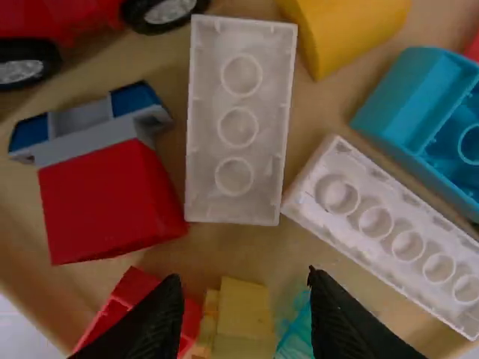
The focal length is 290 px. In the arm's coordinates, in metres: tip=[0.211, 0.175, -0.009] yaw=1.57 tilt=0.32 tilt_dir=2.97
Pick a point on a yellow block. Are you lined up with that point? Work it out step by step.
Yellow block: pixel (244, 308)
Spot straight below the gripper: (244, 261)
Gap right in the picture ≈ -0.001 m
Gap up in the picture ≈ -0.010 m
Picture right, in the arm's axes = (cos(yaw), sin(yaw)) = (cos(1.57), sin(1.57)) = (0.001, 1.000)
Picture up, in the arm's axes = (-sin(yaw), cos(yaw)) = (-1.000, 0.001)
Move = gap right × picture right + gap up × picture up = -0.001 × (0.001, 1.000) + (-0.010) × (-1.000, 0.001) = (0.010, -0.001) m
Target = tip + move = (0.211, 0.175) + (0.010, -0.001) = (0.221, 0.174) m
Length of the move = √(0.010² + (-0.001)²) = 0.010 m
Lined up (within 0.02 m)? 0.010 < 0.02, so yes
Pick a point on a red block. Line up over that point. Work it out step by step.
Red block: pixel (108, 198)
Spot straight below the gripper: (244, 261)
Gap right in the picture ≈ -0.039 m
Gap up in the picture ≈ 0.032 m
Picture right, in the arm's axes = (cos(yaw), sin(yaw)) = (cos(1.57), sin(1.57)) = (0.001, 1.000)
Picture up, in the arm's axes = (-sin(yaw), cos(yaw)) = (-1.000, 0.001)
Move = gap right × picture right + gap up × picture up = -0.039 × (0.001, 1.000) + 0.032 × (-1.000, 0.001) = (-0.032, -0.039) m
Target = tip + move = (0.211, 0.175) + (-0.032, -0.039) = (0.179, 0.136) m
Length of the move = √((-0.032)² + (-0.039)²) = 0.050 m
Already lined up (within 0.02 m)? 0.050 ≥ 0.02, so no
